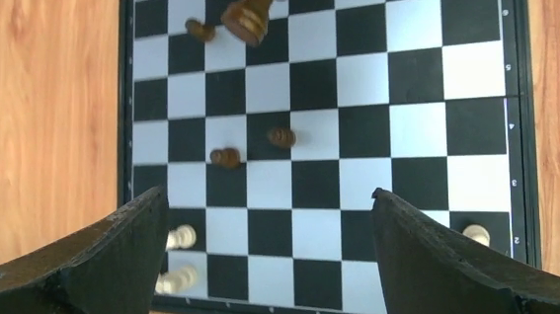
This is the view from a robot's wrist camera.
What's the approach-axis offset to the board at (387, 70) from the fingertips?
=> about 15 cm
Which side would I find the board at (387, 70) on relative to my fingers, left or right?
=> right
